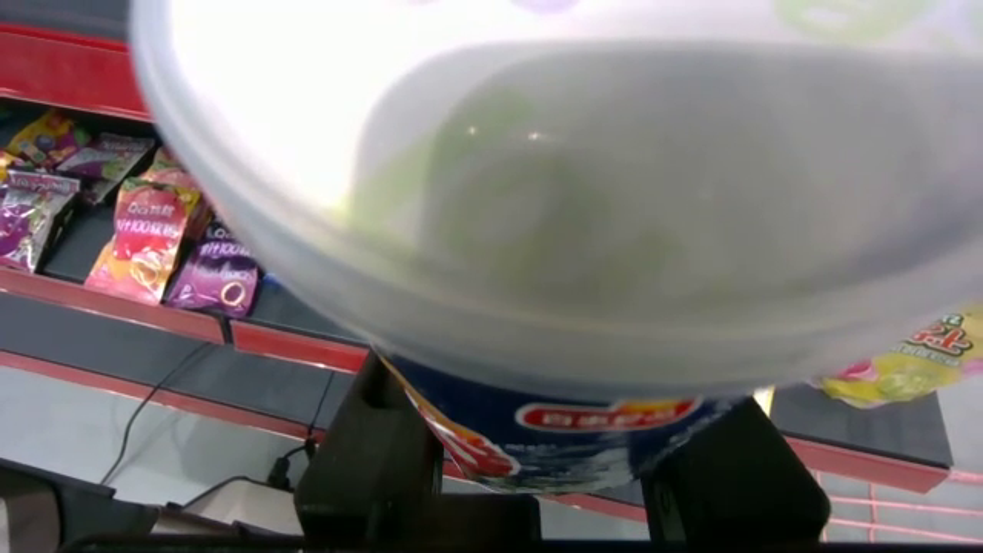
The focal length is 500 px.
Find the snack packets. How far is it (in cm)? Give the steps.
Location: (146, 231)
Edge pixels: (122, 295), (163, 184)
Span in the image = √((163 - 122)² + (295 - 184)²) = 118 px
Actual span ≈ 16.0 cm
Distance = focal length × actual span / span in the image = 500 × 16.0 / 118 = 67.8 cm
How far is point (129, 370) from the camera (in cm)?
103.8
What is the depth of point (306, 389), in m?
1.008
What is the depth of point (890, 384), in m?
0.557
